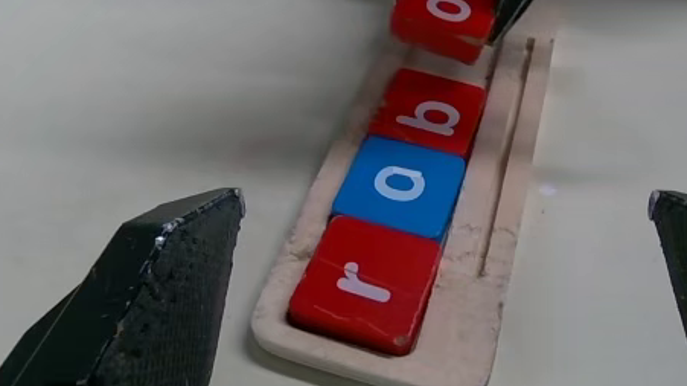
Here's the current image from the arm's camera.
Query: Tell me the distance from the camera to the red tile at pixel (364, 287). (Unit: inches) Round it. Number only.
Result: 6
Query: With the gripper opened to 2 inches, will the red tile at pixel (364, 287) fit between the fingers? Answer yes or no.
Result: Yes
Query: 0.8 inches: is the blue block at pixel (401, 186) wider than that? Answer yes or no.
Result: Yes
